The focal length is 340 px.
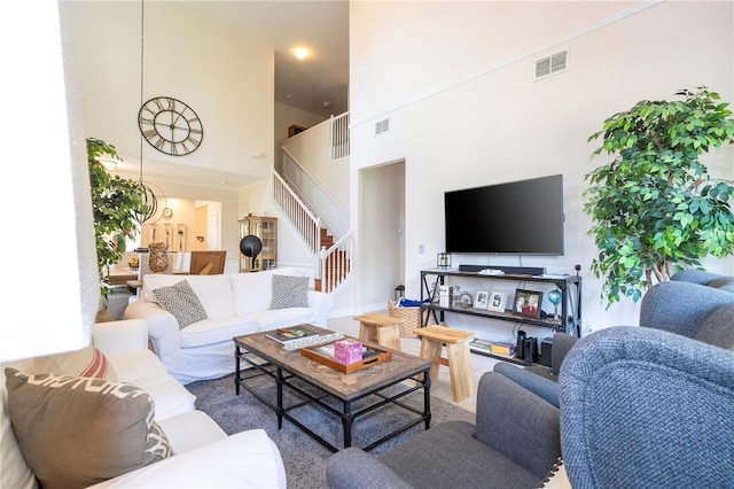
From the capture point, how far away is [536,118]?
3.53 metres

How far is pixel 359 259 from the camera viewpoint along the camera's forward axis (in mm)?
5688

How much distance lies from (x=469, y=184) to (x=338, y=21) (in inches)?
184

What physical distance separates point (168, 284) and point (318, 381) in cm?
221

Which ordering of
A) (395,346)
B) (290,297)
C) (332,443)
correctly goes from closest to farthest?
(332,443) < (395,346) < (290,297)

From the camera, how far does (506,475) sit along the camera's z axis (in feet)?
3.70

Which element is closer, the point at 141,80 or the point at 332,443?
the point at 332,443

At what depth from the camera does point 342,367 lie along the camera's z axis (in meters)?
1.92

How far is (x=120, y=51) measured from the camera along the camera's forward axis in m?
5.43

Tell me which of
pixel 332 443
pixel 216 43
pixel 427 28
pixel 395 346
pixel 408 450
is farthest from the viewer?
pixel 216 43

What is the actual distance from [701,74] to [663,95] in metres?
0.25

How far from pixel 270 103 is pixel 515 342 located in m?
6.60

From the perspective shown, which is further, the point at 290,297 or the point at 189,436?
the point at 290,297

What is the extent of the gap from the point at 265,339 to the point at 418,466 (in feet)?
5.52

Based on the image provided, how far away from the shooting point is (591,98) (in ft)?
10.4

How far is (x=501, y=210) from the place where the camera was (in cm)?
361

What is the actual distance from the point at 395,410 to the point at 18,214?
8.17 feet

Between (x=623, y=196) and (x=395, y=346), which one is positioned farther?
(x=395, y=346)

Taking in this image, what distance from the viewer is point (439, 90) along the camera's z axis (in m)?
4.38

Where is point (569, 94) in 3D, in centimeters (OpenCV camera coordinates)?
(199, -147, 332)

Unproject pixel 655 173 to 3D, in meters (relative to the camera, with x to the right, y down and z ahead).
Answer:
(1.90, -0.46, 2.21)

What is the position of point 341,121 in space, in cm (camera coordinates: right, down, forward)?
(-55, -263, 718)

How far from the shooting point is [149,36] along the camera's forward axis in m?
5.72
